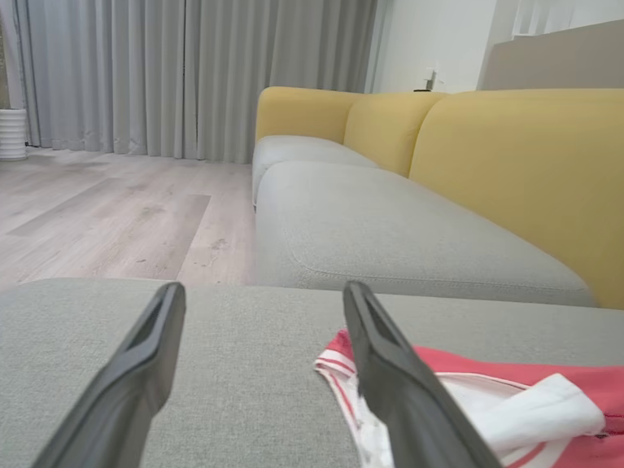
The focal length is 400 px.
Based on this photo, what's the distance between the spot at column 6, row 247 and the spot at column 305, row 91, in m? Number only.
2.07
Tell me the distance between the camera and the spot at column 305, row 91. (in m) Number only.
2.78
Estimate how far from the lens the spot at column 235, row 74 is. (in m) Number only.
3.45
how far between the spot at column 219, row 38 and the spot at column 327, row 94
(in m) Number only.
1.25
